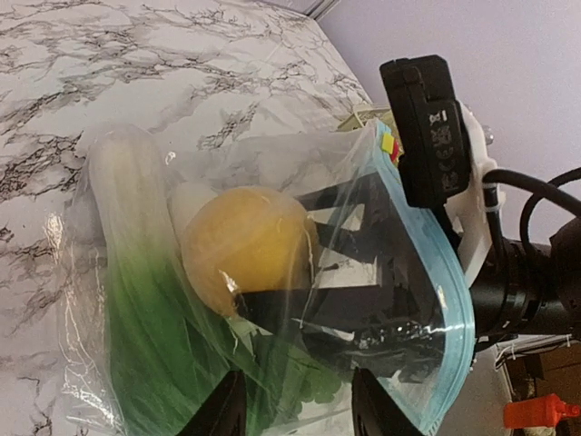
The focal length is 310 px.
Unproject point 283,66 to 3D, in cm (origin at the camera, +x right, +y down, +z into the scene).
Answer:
(-2.0, -25.9, 46.0)

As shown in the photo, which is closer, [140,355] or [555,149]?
[140,355]

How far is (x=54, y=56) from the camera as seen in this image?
0.697 ft

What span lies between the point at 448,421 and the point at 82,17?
78.1cm

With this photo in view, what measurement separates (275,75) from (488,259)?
1.345ft

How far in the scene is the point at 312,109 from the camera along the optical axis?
46.3 centimetres

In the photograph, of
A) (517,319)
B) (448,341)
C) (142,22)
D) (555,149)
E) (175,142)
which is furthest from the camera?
(555,149)

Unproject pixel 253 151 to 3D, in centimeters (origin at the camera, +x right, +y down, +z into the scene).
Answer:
(-4.7, -8.2, 33.5)

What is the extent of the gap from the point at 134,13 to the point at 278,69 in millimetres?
238

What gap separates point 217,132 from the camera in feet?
1.05

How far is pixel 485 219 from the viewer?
0.328 ft

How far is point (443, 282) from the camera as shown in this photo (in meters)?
0.10

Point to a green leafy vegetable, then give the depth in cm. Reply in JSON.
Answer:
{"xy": [150, 327], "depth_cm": 15.5}

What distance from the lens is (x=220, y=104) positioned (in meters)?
0.34

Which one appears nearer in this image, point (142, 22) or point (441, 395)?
point (441, 395)

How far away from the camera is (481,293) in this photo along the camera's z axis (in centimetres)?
12.6

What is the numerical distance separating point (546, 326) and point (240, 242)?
6.86 inches

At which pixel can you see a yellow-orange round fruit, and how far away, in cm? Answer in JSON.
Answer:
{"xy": [242, 244], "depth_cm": 13.9}

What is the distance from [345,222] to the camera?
0.16 meters
